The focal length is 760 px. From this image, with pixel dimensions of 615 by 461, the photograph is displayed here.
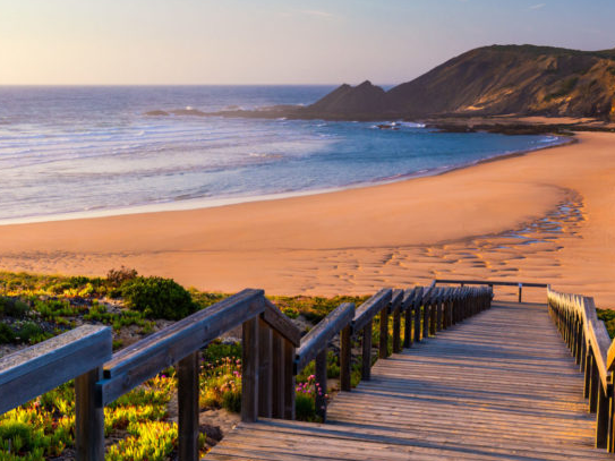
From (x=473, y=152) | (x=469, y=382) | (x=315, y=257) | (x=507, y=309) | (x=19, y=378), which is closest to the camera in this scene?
(x=19, y=378)

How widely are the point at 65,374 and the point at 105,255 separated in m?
21.6

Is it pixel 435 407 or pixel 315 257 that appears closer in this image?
pixel 435 407

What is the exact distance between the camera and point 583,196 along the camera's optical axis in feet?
134

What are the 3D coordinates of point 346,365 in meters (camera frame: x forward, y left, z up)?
(7.61, -0.37, -1.34)

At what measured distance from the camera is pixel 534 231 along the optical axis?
103ft

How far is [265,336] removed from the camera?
5.28 m

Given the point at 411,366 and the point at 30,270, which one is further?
the point at 30,270

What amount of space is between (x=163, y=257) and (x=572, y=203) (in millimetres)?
22912

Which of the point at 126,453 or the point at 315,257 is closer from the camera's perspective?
the point at 126,453

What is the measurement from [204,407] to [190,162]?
47.8 meters

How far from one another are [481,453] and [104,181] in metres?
38.5

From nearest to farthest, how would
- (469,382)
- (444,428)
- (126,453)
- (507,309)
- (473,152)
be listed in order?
(126,453) → (444,428) → (469,382) → (507,309) → (473,152)

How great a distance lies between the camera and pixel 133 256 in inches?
945

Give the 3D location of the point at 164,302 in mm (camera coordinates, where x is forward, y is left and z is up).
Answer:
(11755, 2231, -1132)

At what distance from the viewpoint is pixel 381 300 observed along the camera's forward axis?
9015 mm

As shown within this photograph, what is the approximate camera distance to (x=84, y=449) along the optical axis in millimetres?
3288

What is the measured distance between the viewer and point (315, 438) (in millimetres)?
4893

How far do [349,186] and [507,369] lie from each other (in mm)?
35325

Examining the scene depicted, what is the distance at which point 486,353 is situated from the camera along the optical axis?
1159 centimetres

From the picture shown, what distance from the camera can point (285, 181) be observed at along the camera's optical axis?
46185 mm

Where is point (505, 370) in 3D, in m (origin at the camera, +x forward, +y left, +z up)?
(9.98, -2.51, -1.79)

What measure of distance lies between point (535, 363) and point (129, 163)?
4265cm
